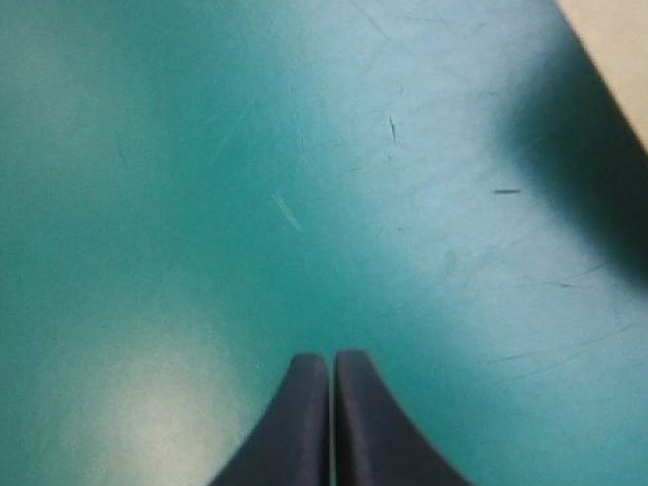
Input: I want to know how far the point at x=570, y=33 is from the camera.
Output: About 0.252 m.
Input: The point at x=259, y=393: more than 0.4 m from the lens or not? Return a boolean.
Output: false
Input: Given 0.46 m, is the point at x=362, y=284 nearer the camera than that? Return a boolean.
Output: true
